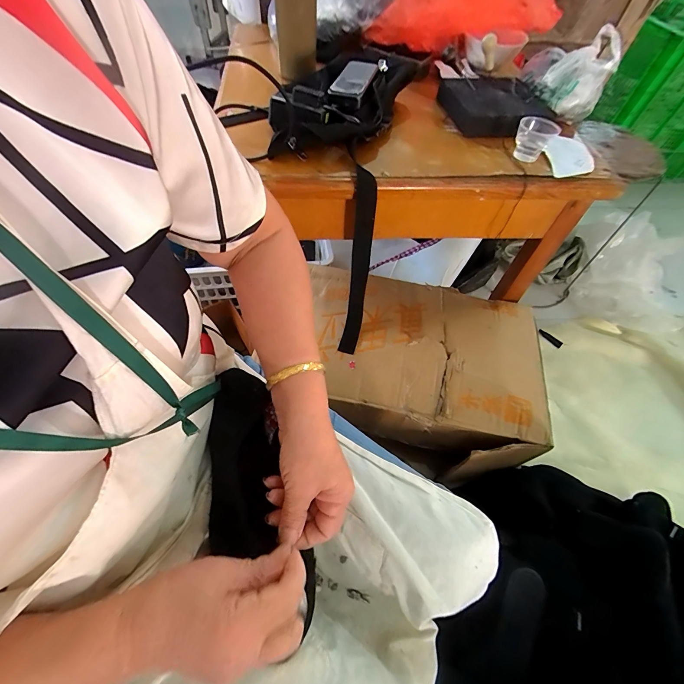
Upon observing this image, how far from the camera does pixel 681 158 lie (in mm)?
1421

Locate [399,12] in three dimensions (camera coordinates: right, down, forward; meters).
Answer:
(0.113, -0.642, 0.644)

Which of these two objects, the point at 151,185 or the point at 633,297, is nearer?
the point at 151,185

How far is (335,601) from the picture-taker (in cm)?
39.7

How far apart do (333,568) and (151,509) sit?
218mm

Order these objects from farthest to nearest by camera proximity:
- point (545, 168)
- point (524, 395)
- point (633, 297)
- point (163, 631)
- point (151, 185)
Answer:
point (633, 297) → point (524, 395) → point (545, 168) → point (163, 631) → point (151, 185)

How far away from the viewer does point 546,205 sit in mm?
509

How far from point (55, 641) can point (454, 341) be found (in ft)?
1.98

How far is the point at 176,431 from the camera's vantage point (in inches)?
10.92

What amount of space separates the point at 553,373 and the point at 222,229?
3.237 feet

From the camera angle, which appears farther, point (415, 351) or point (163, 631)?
point (415, 351)

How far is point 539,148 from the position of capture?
473 millimetres

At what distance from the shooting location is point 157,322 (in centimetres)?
20.7

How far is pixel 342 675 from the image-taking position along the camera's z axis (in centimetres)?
29.7

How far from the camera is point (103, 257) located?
0.537ft

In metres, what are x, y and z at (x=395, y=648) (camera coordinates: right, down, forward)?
(0.058, 0.333, 0.360)

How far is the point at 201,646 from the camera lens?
0.22m

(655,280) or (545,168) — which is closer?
(545,168)

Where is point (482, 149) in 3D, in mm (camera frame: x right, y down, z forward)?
(212, -291, 500)

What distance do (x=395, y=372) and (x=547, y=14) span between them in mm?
628

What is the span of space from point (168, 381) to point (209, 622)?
163 millimetres

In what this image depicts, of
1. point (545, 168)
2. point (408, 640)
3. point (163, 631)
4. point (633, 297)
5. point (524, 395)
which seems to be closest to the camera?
point (163, 631)

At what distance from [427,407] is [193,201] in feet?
1.59
